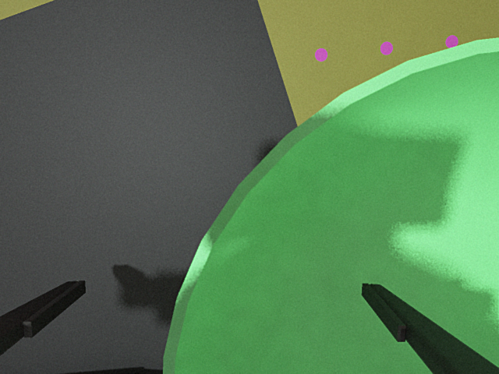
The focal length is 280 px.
| fingertip-to-surface at (33,267) distance (cm) | 8.5 |
| sideways alignment to the bowl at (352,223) (cm; positive means right) | +5.1 |
| up/down move to align with the bowl (tool frame) (cm; use signs: + is down) | -1.9 |
| end effector to the bowl axial (cm) | 1.8 |
| the surface at (1,358) distance (gripper tips) (cm) | 11.1 |
| finger-to-surface at (235,21) gap (cm) | 10.1 |
